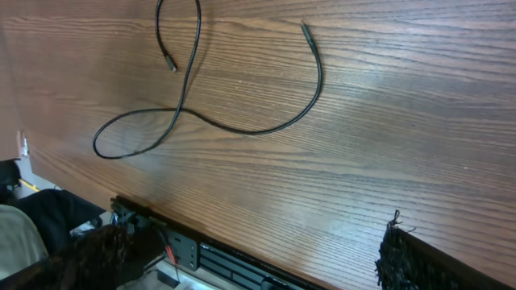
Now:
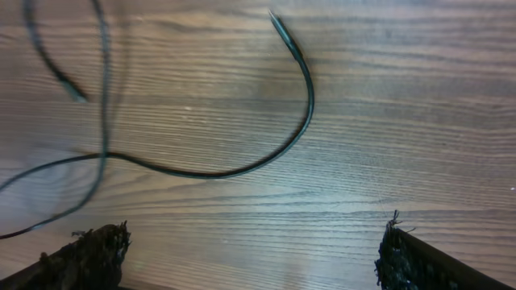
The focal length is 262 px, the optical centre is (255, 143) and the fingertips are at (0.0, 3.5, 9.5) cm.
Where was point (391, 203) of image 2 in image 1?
[372, 170]
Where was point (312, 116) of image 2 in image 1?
[320, 94]
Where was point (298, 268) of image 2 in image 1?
[298, 218]
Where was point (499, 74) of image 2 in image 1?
[453, 75]
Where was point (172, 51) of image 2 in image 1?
[236, 42]
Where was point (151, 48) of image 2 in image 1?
[224, 39]
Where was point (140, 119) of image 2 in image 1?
[207, 86]
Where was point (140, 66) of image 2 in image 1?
[215, 50]
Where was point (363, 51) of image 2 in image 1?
[359, 52]
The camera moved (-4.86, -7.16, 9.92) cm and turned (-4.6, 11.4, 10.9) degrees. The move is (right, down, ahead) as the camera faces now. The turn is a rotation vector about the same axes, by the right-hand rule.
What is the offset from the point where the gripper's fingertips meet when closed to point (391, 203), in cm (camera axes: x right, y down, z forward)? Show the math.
In image 1: (372, 170)
Lens distortion: small
Corrected for the turn = (372, 170) rotated by (4.6, -11.4, -10.9) degrees = (315, 132)
Parallax in x = 315 - 391 = -76 px
Pixels from centre = 315 - 255 = 60 px
Depth = (focal length · move right - pixels from centre · move ahead) / parallax = (262 · (-4.86) - 60 · 9.92) / (-76) = (-1273.32 - 595.2) / (-76) = -1868.52 / (-76) = 24.6 cm
Right of the camera = (x - centre x) · depth / focal length = (391 - 255) · 24.6 / 262 = 12.8 cm
Down from the camera = (y - centre y) · depth / focal length = (203 - 143) · 24.6 / 262 = 5.6 cm
From the fingertips = (right, down, depth) - fingertips = (12.8, 5.6, 24.6) - (0.0, 3.5, 9.5) = (12.8, 2.1, 15.1) cm
Between the fingers? no
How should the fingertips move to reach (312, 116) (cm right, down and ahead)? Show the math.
In image 1: (320, 94)
Lens distortion: small
Corrected for the turn = (320, 94) rotated by (4.6, -11.4, -10.9) degrees = (255, 67)
Parallax in x = 255 - 312 = -57 px
Pixels from centre = 255 - 255 = 0 px
Depth = (focal length · move right - pixels from centre · move ahead) / parallax = (262 · (-4.86) - 0 · 9.92) / (-57) = (-1273.32 - 0) / (-57) = -1273.32 / (-57) = 22.3 cm
Right of the camera = (x - centre x) · depth / focal length = (312 - 255) · 22.3 / 262 = 4.9 cm
Down from the camera = (y - centre y) · depth / focal length = (116 - 143) · 22.3 / 262 = -2.3 cm
From the fingertips = (right, down, depth) - fingertips = (4.9, -2.3, 22.3) - (0.0, 3.5, 9.5) = (4.9, -5.8, 12.8) cm
Between the fingers? no
